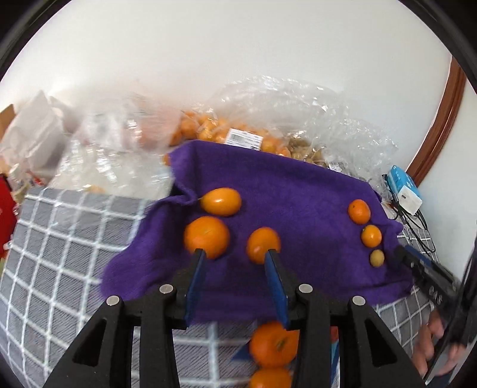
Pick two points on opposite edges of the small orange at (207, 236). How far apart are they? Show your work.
Physical span ≈ 4.1 cm
Edges: (185, 230), (228, 242)
Span in the image = √((228 - 185)² + (242 - 230)²) = 45 px
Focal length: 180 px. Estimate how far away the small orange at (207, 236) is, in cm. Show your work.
Depth = focal length × physical span / span in the image = 180 × 4.1 / 45 = 16.4 cm
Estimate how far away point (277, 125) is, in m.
0.320
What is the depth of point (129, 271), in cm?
10.8
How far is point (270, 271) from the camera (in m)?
0.097
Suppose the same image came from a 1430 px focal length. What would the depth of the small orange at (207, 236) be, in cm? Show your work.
Depth = focal length × physical span / span in the image = 1430 × 4.1 / 45 = 130.3 cm
